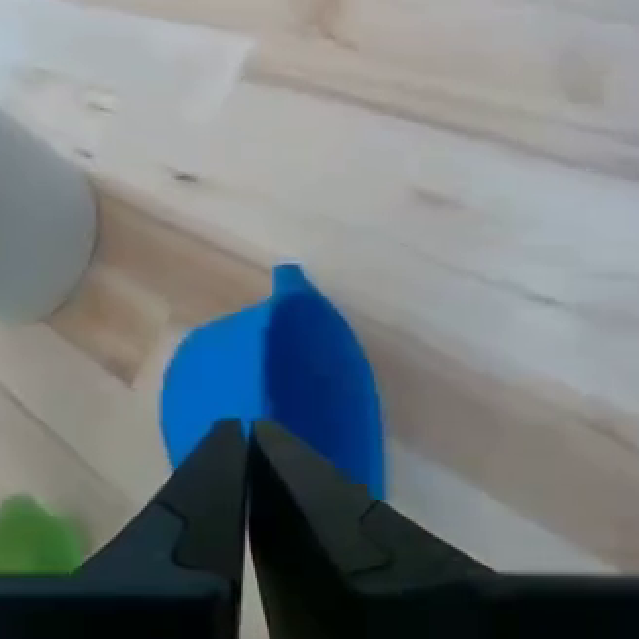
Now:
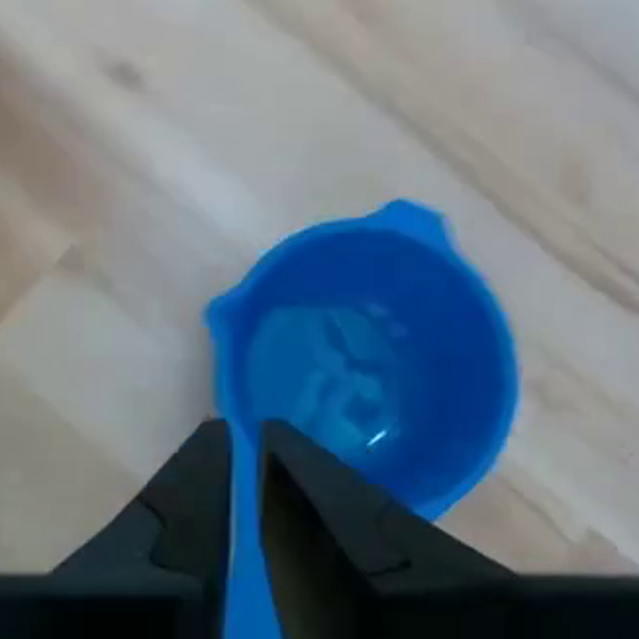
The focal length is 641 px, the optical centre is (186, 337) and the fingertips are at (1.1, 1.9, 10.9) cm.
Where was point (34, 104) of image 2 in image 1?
[138, 221]
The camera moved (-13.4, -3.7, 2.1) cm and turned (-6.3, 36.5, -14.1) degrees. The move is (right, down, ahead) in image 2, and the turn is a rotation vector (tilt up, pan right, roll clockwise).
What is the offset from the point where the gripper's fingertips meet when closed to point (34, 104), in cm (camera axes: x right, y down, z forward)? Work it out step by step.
Match in image 1: (138, 221)
Lens distortion: small
Corrected for the turn = (138, 221) rotated by (6.3, -36.5, 14.1) degrees = (-315, 24)
Parallax in x = -315 − 34 = -349 px
Pixels from centre = -315 − 186 = -501 px
Depth = (focal length × move right − pixels from centre × move ahead) ÷ parallax = (641 × (-13.4) − (-501) × 2.1) ÷ (-349) = (-8589.4 − (-1052.1)) ÷ (-349) = -7537.3 ÷ (-349) = 21.6 cm
Right of the camera = (x − centre x) × depth ÷ focal length = (34 − 186) × 21.6 ÷ 641 = -5.1 cm
Down from the camera = (y − centre y) × depth ÷ focal length = (104 − 337) × 21.6 ÷ 641 = -7.9 cm
From the fingertips = (right, down, depth) − fingertips = (-5.1, -7.9, 21.6) − (1.1, 1.9, 10.9) = (-6.2, -9.8, 10.7) cm
Between the fingers? no
